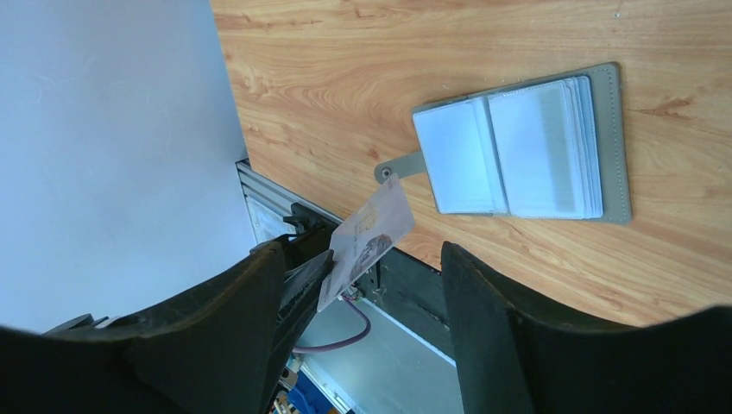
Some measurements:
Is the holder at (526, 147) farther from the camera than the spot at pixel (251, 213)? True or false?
False.
